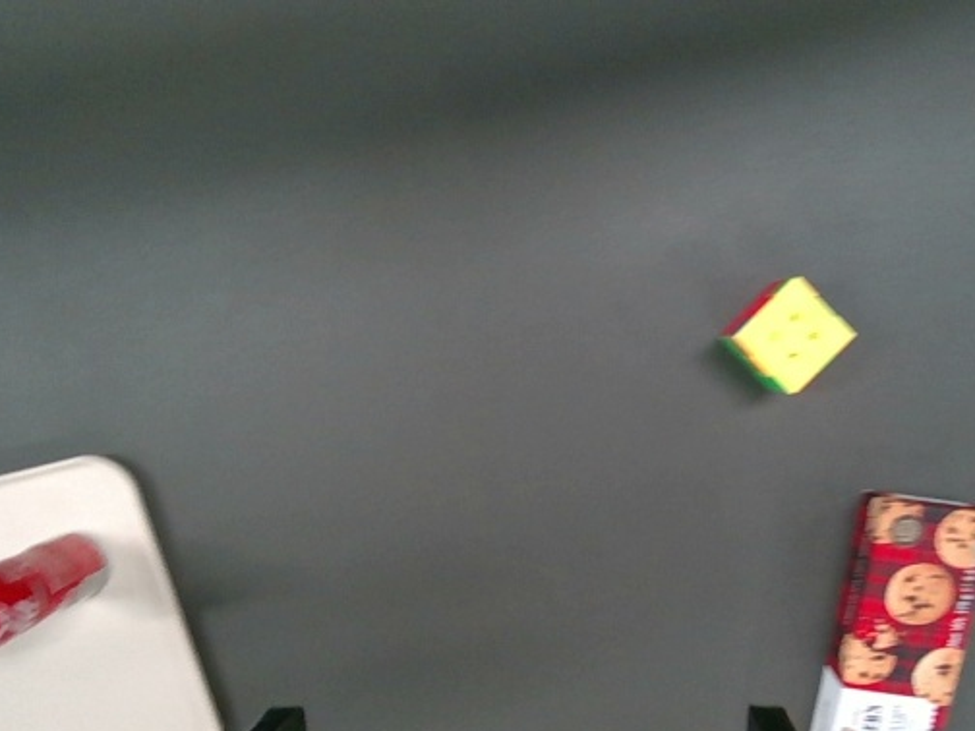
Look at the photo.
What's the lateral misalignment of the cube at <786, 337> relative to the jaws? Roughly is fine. right by 0.15 m
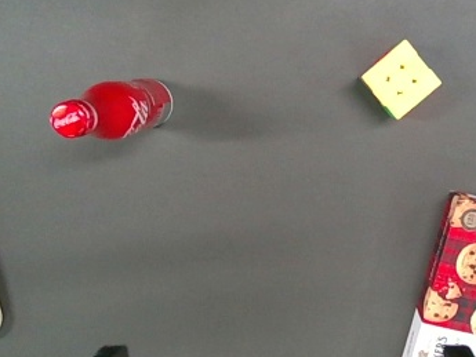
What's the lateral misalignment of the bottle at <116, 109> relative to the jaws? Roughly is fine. left by 0.15 m
